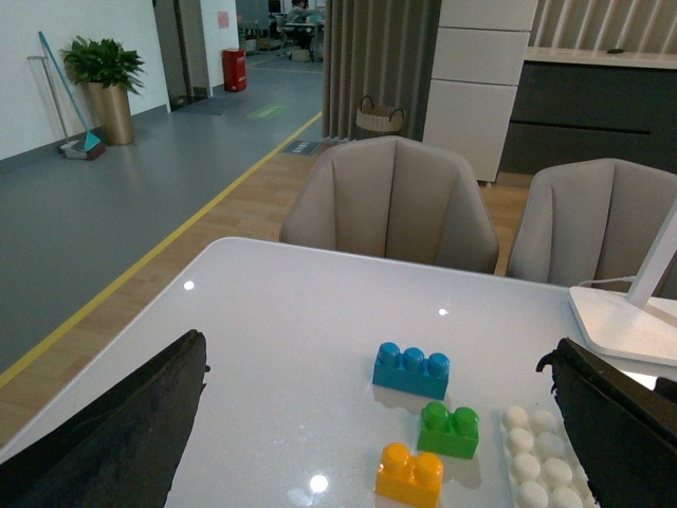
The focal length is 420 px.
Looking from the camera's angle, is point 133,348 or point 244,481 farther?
point 133,348

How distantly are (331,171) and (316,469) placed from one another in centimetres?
62.4

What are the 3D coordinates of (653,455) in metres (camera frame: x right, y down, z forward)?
(0.053, 0.033, 0.071)

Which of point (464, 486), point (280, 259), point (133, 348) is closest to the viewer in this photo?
point (464, 486)

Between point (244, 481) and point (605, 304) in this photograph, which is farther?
point (605, 304)

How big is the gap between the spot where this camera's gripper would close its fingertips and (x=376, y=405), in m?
0.473

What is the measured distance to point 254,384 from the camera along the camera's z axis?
569mm

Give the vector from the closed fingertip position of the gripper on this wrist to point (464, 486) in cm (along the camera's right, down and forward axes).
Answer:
(12.8, 22.2, 34.8)

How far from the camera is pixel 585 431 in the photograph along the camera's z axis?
0.085 metres

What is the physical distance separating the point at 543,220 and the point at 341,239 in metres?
0.430

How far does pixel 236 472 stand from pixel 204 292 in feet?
1.202

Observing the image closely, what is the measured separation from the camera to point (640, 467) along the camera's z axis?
0.074m

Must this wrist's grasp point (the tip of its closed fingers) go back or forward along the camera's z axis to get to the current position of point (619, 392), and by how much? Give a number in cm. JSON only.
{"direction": "back", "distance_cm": 2.3}

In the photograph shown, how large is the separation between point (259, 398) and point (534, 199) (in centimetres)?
67.8

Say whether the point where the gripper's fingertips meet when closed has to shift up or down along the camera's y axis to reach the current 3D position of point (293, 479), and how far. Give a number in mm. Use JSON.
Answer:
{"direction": "down", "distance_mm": 216}

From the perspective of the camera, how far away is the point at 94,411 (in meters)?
0.071

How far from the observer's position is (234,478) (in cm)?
45.2

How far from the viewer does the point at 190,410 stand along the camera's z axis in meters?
0.091

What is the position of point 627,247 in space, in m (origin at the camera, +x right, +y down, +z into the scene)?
(0.602, -0.026, 0.866)

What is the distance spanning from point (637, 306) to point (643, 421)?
31.64 inches

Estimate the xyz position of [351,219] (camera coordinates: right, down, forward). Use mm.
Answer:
(33, -90, 949)

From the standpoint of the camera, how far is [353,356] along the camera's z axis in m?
0.622

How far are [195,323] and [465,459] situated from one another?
44.4 cm

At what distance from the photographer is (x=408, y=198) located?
90.9 cm

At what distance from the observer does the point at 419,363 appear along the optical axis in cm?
53.1

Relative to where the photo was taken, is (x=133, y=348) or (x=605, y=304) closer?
(x=133, y=348)

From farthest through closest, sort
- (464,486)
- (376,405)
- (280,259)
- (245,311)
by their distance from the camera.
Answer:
(280,259), (245,311), (376,405), (464,486)
